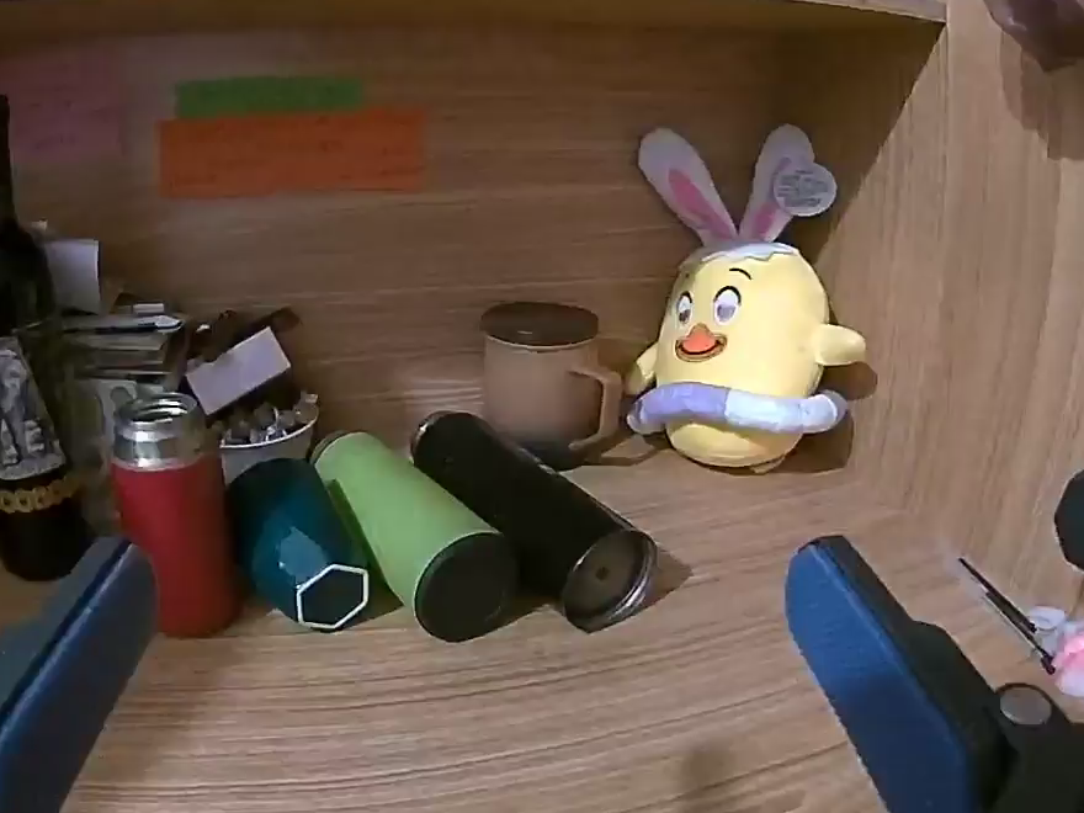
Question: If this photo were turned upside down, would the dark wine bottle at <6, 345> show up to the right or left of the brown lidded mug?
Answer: right

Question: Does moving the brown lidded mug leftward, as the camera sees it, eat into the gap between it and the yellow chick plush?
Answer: no

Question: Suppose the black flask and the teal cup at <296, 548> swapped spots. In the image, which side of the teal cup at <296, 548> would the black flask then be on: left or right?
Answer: left

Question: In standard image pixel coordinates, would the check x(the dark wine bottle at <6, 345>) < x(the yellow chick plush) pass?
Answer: yes

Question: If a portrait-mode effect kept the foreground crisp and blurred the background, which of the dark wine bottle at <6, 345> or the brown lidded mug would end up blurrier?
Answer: the brown lidded mug

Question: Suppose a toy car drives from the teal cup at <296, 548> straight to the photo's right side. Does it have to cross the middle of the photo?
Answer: yes

